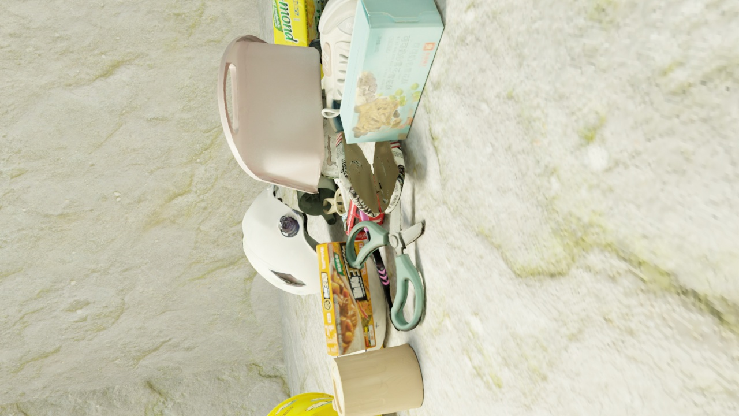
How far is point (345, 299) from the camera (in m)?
0.731
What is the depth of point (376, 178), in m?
0.608
